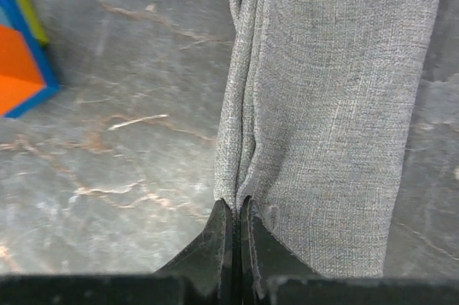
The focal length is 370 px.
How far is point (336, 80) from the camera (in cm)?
15.2
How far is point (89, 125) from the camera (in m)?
0.20
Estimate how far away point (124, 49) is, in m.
0.19
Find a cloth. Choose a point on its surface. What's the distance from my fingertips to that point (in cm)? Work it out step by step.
Where the fingertips would meet: pixel (239, 208), depth ≈ 15.0 cm
Cloth: pixel (334, 18), depth ≈ 15.1 cm
Forward = object depth − fingertip depth = 15.1 − 15.0 = 0.1 cm
Right of the fingertips ≈ 3.9 cm
Down from the fingertips ≈ -7.8 cm
Straight-line distance = √(forward² + right² + down²) = √(0.1² + 3.9² + (-7.8)²) = 8.7 cm
